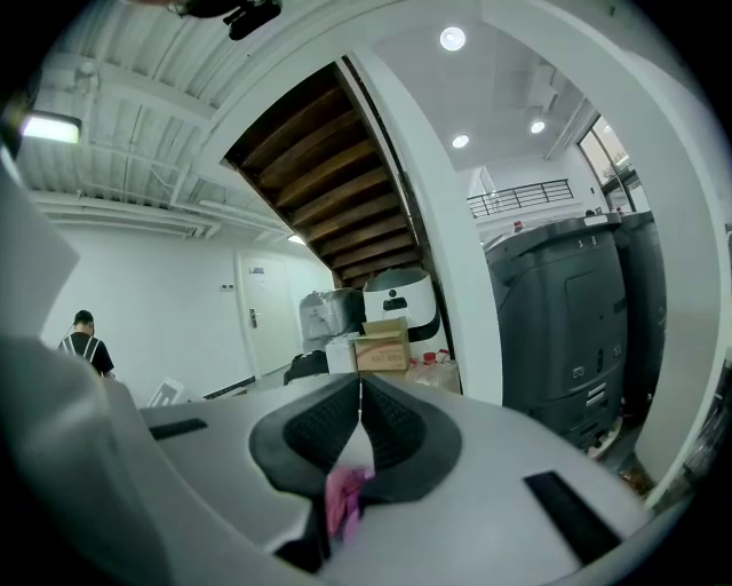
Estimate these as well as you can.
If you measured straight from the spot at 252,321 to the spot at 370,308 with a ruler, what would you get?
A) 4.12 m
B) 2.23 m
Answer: B
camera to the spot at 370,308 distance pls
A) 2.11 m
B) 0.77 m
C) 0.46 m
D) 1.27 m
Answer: D
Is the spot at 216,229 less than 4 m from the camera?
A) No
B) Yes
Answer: B
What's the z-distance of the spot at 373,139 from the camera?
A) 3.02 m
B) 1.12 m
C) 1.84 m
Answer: B
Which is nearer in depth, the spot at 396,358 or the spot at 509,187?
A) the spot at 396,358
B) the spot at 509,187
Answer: A
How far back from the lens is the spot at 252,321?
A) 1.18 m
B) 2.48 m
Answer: B
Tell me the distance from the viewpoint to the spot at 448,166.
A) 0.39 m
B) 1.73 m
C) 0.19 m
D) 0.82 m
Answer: A
